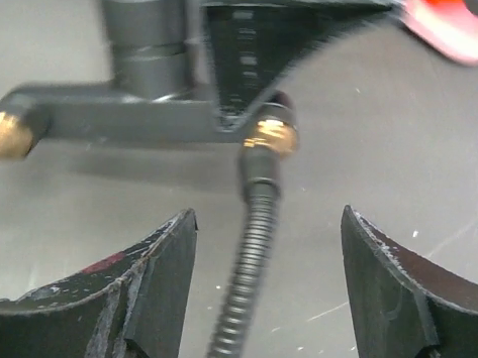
How far are the fingers' ends from the hose at (251, 256)? Roughly is fine. Answer: Estimated at 3 cm.
